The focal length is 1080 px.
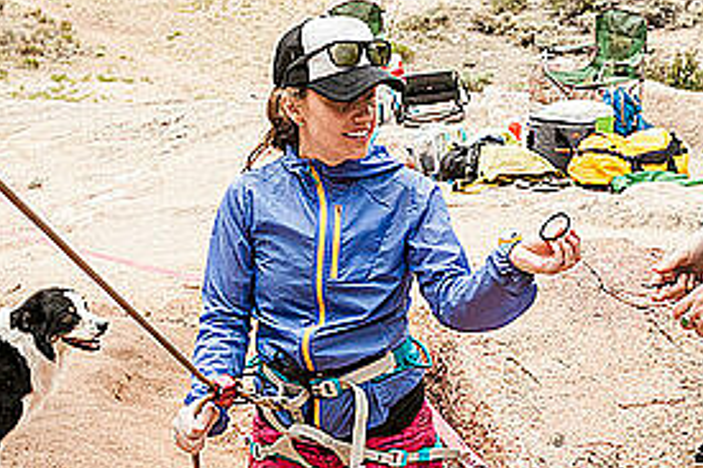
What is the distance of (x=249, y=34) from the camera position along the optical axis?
72.3ft

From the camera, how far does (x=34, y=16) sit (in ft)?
74.0

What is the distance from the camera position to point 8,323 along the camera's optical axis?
14.3 ft

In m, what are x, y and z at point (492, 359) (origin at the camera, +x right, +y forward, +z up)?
(0.46, 3.47, -0.40)

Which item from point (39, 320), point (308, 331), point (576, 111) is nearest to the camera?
point (308, 331)

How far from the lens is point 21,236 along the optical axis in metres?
8.82

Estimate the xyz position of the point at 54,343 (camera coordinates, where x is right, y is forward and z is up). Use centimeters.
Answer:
(-118, 439, -44)

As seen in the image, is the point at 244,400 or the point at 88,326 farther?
the point at 88,326

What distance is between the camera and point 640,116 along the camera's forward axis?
10596 mm

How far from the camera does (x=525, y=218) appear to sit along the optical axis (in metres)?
7.83

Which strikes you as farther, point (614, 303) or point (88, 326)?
point (88, 326)

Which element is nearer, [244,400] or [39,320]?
[244,400]

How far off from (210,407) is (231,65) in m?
17.8

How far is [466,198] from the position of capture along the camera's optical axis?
874 cm

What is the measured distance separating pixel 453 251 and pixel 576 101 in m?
8.89

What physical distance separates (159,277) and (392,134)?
13.4 ft

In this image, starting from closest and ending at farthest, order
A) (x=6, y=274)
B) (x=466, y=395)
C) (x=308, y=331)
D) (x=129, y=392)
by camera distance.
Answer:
(x=308, y=331) < (x=466, y=395) < (x=129, y=392) < (x=6, y=274)

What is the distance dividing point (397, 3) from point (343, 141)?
2084cm

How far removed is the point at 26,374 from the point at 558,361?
210cm

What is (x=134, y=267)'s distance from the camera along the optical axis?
7677mm

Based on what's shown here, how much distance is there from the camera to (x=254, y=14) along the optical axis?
2372 centimetres

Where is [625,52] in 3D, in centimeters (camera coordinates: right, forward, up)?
(339, 1311, 225)

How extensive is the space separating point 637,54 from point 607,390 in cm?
1059
